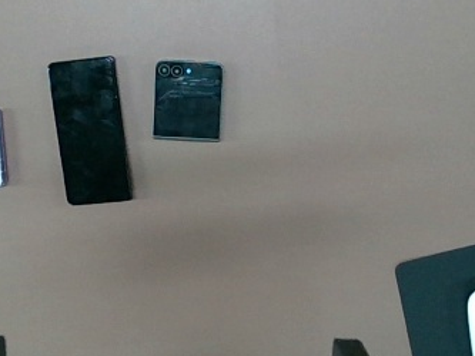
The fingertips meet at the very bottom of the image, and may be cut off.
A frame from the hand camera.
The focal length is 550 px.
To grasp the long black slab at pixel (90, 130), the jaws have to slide left.
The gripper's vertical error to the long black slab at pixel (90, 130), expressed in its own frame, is 3.8 centimetres up.
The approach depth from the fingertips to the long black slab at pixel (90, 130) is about 43.3 centimetres.
